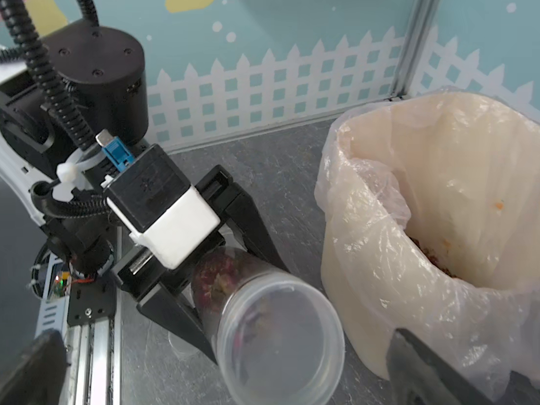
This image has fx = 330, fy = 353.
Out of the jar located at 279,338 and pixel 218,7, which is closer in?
jar located at 279,338
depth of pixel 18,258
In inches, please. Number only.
21.2
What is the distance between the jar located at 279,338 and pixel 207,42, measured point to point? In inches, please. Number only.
25.0
